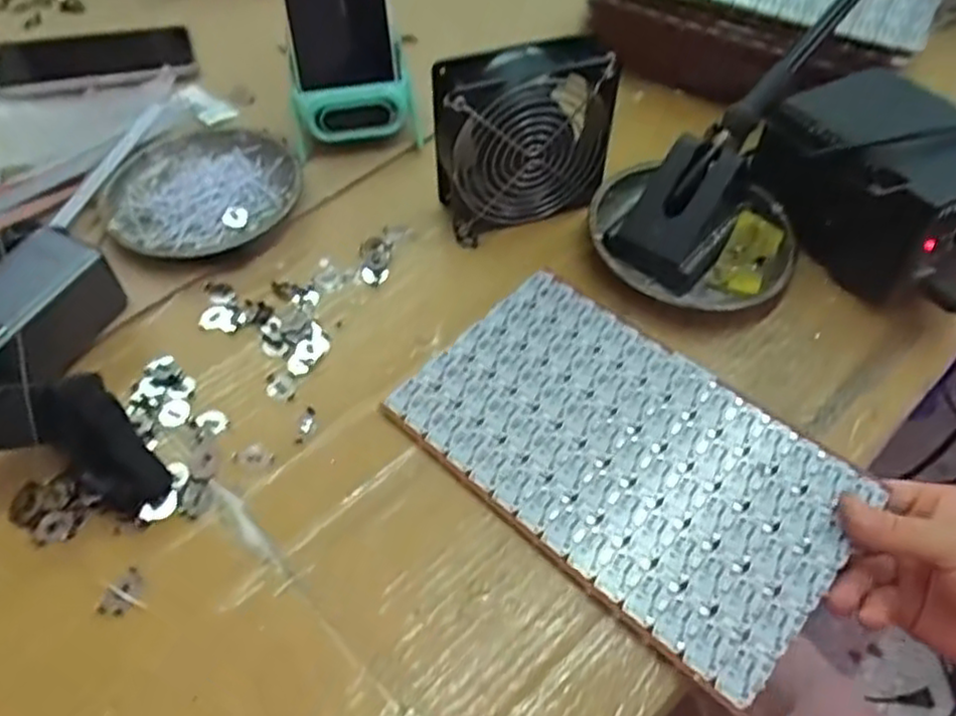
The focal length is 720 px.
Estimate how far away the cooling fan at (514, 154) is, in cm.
50.6
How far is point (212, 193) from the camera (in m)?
0.53
